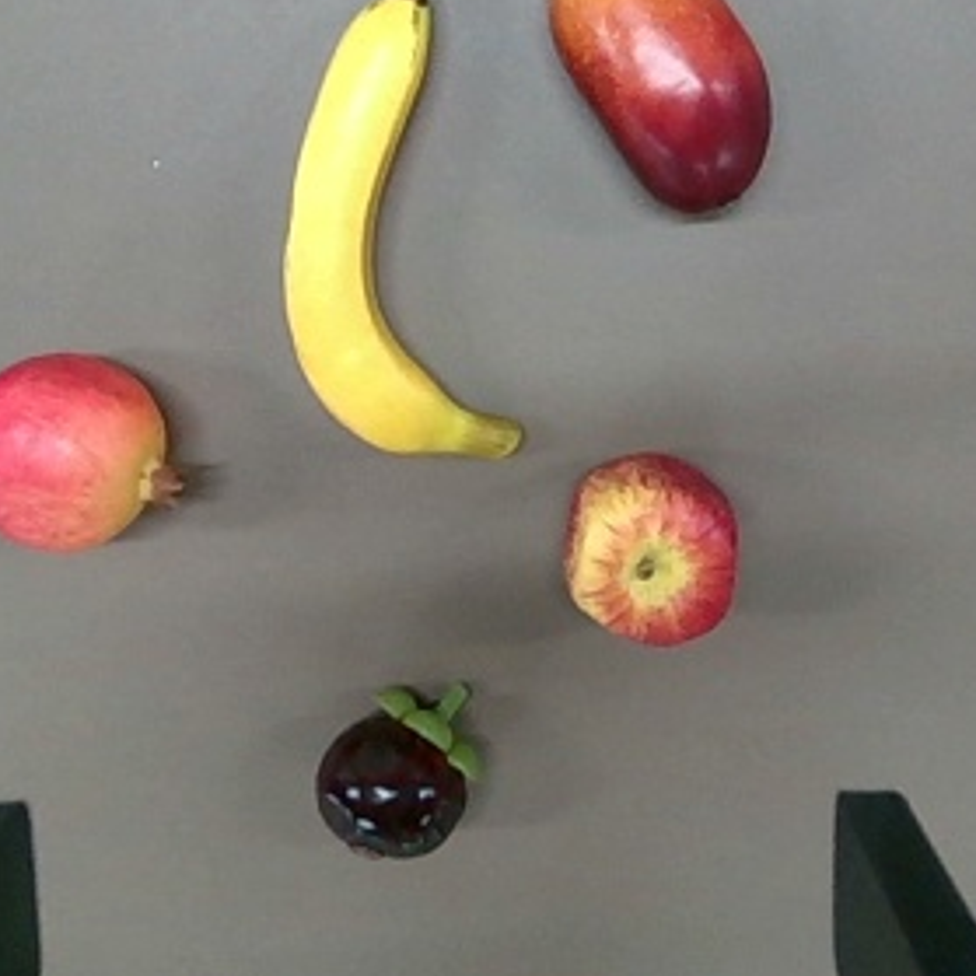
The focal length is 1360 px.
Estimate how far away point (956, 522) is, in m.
0.563
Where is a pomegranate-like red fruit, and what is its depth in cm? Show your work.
Location: (68, 449)
Edges: (38, 359), (92, 548)
Size in pixels = √((92 − 38)² + (548 − 359)²) = 197 px
Actual size ≈ 7.5 cm
Distance from the camera = focal length × actual size ÷ size in pixels = 1360 × 7.5 ÷ 197 = 51.8 cm
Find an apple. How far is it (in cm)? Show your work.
Location: (655, 550)
Edges: (652, 456), (652, 645)
Size in pixels = 645 − 456 = 189 px
Actual size ≈ 7.1 cm
Distance from the camera = focal length × actual size ÷ size in pixels = 1360 × 7.1 ÷ 189 = 51.1 cm
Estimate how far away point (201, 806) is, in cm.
59.4
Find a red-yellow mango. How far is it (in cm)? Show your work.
Location: (659, 50)
Edges: (590, 104), (729, 10)
Size in pixels = √((729 − 590)² + (104 − 10)²) = 168 px
Actual size ≈ 6.1 cm
Distance from the camera = focal length × actual size ÷ size in pixels = 1360 × 6.1 ÷ 168 = 49.4 cm
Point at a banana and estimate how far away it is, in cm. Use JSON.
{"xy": [355, 236], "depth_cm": 52.3}
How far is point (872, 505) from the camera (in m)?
0.563
